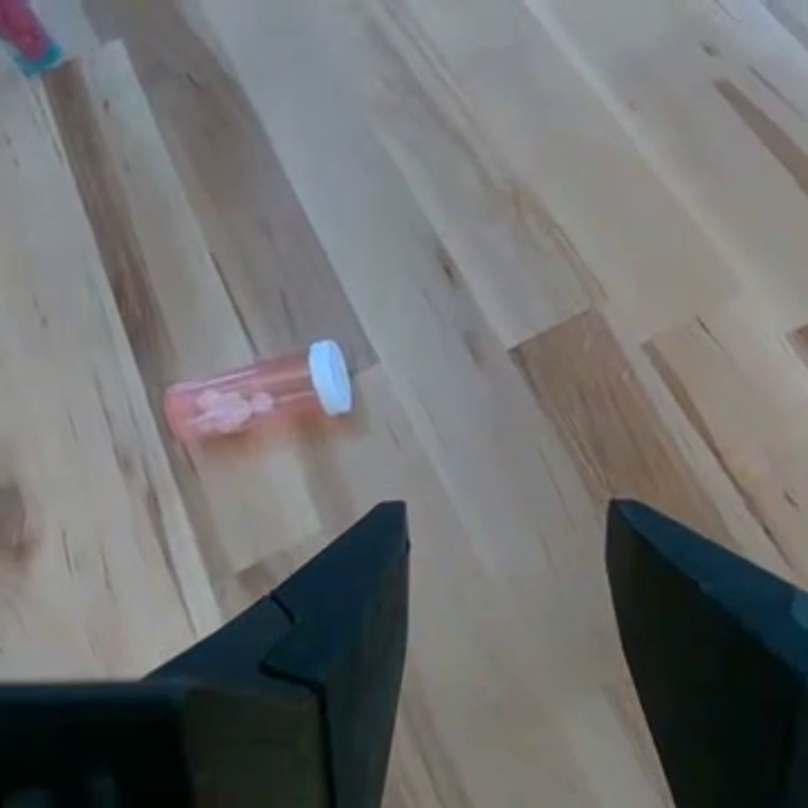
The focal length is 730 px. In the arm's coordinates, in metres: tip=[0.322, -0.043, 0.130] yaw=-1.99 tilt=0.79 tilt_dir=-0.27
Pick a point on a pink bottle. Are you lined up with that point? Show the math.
Pink bottle: at (292, 384)
Going straight down, the gripper lands at: (545, 635)
Offset right in the image ≈ -0.092 m
Offset up in the image ≈ 0.093 m
Image right, in the arm's axes = (cos(yaw), sin(yaw)) = (cos(-1.99), sin(-1.99)) = (-0.407, -0.913)
Image up, in the arm's axes = (-sin(yaw), cos(yaw)) = (0.913, -0.407)
Move = offset right × image right + offset up × image up = -0.092 × (-0.407, -0.913) + 0.093 × (0.913, -0.407) = (0.122, 0.046) m
Target = tip + move = (0.322, -0.043) + (0.122, 0.046) = (0.444, 0.003) m
Distance to move = √(0.122² + 0.046²) = 0.130 m
Lined up (within 0.02 m)? 0.130 ≥ 0.02, so no
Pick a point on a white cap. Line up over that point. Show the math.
White cap: at (328, 360)
Going straight down, the gripper lands at: (545, 635)
Offset right in the image ≈ -0.072 m
Offset up in the image ≈ 0.092 m
Image right, in the arm's axes = (cos(yaw), sin(yaw)) = (cos(-1.99), sin(-1.99)) = (-0.407, -0.913)
Image up, in the arm's axes = (-sin(yaw), cos(yaw)) = (0.913, -0.407)
Move = offset right × image right + offset up × image up = -0.072 × (-0.407, -0.913) + 0.092 × (0.913, -0.407) = (0.113, 0.028) m
Target = tip + move = (0.322, -0.043) + (0.113, 0.028) = (0.435, -0.015) m
Distance to move = √(0.113² + 0.028²) = 0.116 m
Lined up to begin with (within 0.02 m)? 0.116 ≥ 0.02, so no
